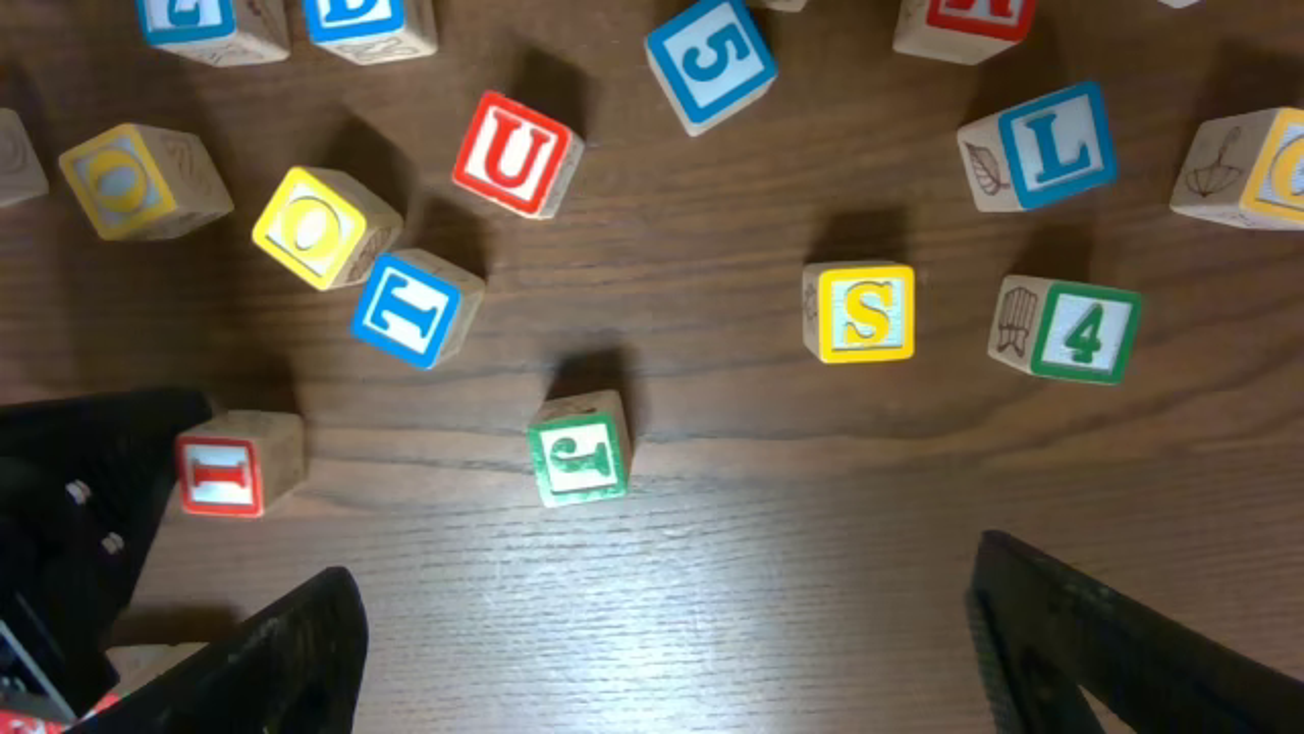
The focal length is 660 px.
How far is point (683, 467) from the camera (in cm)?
25.5
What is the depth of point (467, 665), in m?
0.279
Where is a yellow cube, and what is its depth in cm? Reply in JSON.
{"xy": [858, 294], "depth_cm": 20.8}
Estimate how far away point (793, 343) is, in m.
0.243
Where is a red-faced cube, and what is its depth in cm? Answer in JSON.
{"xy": [518, 160], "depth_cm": 20.4}
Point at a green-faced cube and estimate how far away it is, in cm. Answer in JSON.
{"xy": [1066, 323], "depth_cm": 20.6}
